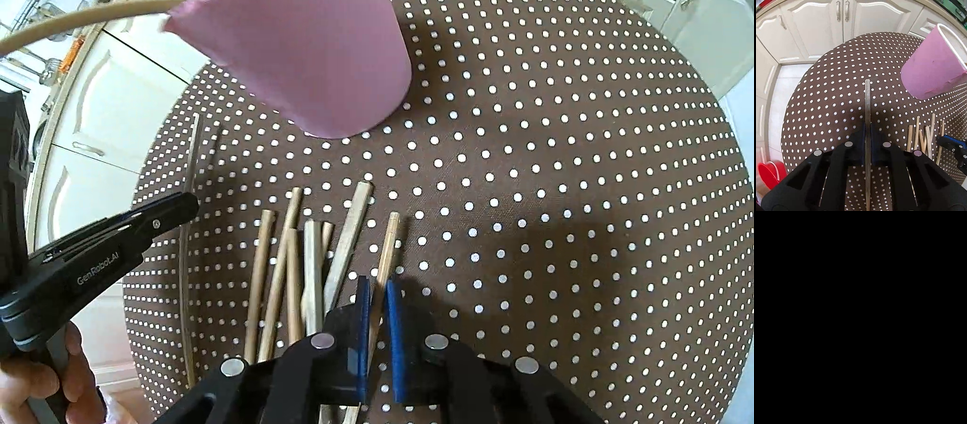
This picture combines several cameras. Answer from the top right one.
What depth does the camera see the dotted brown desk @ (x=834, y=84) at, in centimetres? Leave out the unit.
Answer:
14.6
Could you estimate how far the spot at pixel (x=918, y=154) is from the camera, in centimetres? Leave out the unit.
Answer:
6.0
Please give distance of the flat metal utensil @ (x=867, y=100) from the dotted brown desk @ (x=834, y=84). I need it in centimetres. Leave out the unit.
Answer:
5.5
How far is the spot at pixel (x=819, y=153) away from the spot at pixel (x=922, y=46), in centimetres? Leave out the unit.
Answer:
15.7
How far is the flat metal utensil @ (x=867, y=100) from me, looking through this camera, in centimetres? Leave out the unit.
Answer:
14.2
